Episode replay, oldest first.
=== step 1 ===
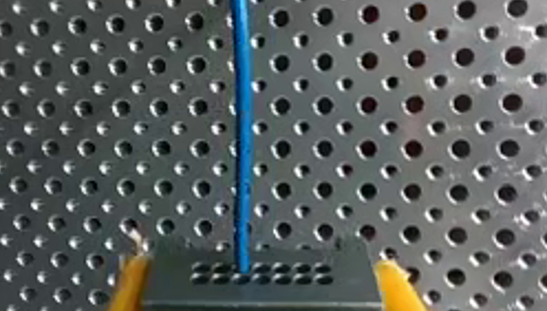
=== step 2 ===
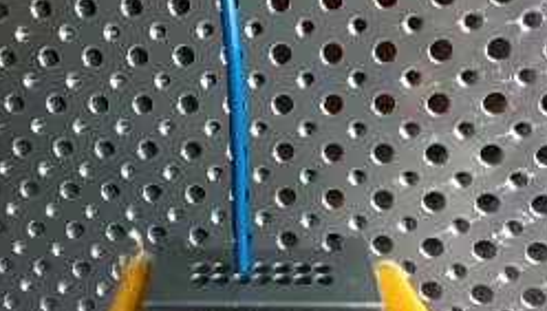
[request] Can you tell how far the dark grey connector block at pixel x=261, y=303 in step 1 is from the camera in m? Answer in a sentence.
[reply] The dark grey connector block at pixel x=261, y=303 in step 1 sits about 0.109 m away.
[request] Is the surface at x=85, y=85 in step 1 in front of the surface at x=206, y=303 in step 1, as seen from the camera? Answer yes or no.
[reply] No
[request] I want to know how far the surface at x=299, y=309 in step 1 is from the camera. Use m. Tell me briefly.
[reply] Roughly 0.109 m from the viewpoint.
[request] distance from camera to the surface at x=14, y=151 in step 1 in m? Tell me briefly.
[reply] 0.344 m, roughly.
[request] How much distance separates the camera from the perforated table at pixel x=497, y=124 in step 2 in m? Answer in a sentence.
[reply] The camera is 0.256 m from the perforated table at pixel x=497, y=124 in step 2.
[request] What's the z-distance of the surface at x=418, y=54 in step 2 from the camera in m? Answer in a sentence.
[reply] The depth is 0.254 m.
